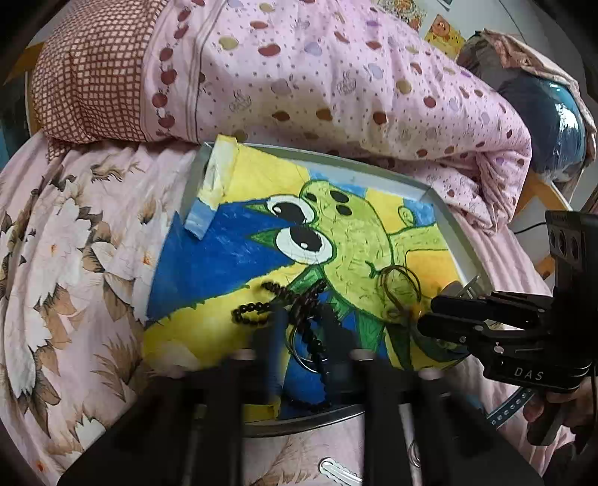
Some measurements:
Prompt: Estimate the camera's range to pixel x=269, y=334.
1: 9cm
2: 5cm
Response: 1

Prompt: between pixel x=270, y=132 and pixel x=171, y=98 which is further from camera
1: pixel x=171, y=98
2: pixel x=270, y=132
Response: 2

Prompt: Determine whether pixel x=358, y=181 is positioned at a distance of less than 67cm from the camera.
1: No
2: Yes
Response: 2

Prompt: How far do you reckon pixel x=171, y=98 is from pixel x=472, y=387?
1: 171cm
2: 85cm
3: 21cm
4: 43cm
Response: 4

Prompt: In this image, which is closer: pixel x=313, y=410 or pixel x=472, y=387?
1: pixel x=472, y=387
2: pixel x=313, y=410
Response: 2

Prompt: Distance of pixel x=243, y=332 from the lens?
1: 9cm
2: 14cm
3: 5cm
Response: 2

